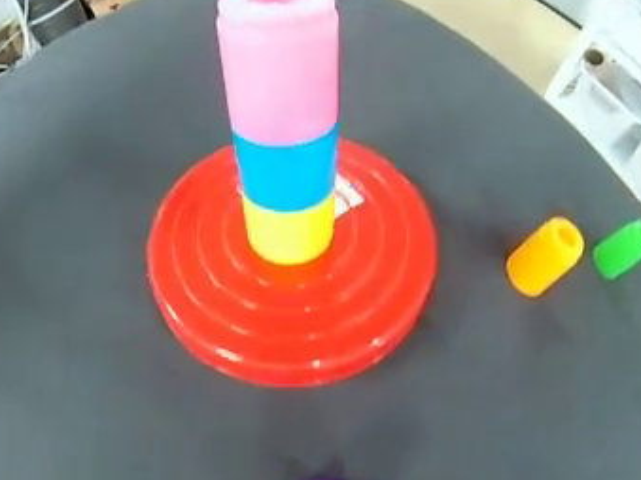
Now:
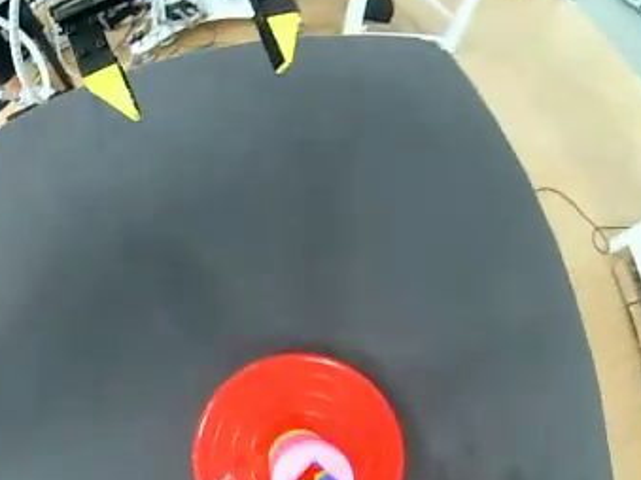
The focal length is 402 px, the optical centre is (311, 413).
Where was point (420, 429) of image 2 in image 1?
[423, 181]
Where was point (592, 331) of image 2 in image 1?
hidden
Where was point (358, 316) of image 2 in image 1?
hidden
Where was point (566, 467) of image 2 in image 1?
[598, 200]
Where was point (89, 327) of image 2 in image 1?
[22, 233]
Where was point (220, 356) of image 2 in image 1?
[165, 187]
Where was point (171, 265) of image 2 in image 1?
[96, 147]
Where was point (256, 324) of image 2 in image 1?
[197, 149]
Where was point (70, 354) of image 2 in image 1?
[5, 267]
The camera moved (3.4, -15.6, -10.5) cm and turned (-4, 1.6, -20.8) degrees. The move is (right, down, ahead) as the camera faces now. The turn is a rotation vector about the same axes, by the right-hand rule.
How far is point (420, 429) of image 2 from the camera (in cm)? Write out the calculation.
In image 1: (423, 181)
Lens distortion: too large to triangulate
Estimated depth: about 33.7 cm
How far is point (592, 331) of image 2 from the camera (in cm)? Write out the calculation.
In image 1: hidden, so can't triangulate
Estimated depth: about 111.9 cm
